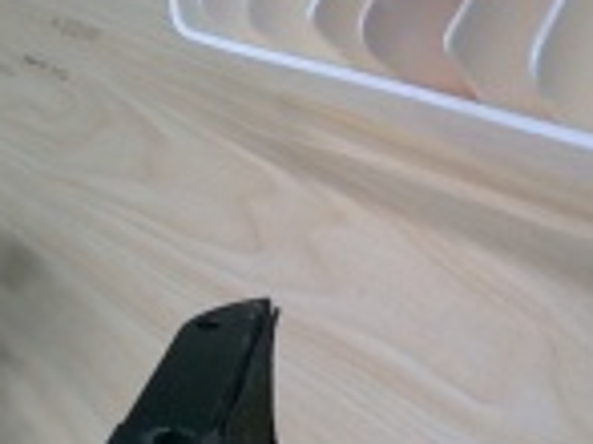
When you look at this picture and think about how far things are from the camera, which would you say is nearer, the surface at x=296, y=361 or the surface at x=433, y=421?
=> surface at x=433, y=421
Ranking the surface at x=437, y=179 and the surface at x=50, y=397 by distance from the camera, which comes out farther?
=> surface at x=50, y=397
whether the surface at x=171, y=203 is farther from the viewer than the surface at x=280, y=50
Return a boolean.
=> true
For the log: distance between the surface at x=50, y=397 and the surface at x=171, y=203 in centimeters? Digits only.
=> 9.2
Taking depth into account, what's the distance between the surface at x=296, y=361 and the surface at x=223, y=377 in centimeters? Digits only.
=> 20.2
